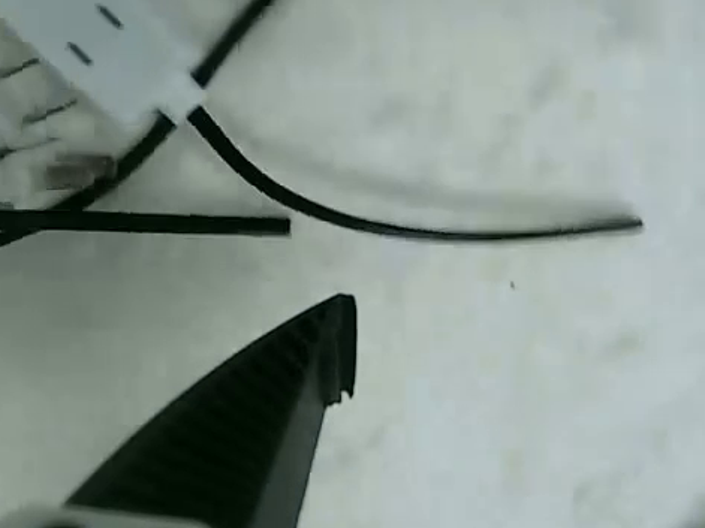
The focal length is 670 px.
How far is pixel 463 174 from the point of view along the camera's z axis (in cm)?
18.6

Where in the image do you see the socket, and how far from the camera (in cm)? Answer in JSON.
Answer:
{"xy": [80, 15], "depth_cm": 18.1}

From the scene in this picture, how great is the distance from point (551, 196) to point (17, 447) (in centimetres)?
18.3

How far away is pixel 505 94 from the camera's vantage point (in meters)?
0.179

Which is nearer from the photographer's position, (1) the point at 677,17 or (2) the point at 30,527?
(2) the point at 30,527

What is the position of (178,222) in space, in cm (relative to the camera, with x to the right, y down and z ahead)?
(-4.9, -1.2, 19.5)

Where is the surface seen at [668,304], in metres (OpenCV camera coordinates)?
(0.093, 0.012, 0.194)

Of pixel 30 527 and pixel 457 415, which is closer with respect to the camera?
pixel 30 527

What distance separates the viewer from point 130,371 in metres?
0.212

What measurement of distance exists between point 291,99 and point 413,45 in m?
0.036

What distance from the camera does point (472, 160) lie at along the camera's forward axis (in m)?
0.185

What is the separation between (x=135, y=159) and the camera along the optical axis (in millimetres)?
191

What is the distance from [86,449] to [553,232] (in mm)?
159

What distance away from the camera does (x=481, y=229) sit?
191 millimetres

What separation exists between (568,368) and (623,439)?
0.100ft

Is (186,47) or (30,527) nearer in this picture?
(30,527)

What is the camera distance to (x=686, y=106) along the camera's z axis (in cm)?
17.6

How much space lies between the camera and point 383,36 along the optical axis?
17.7cm
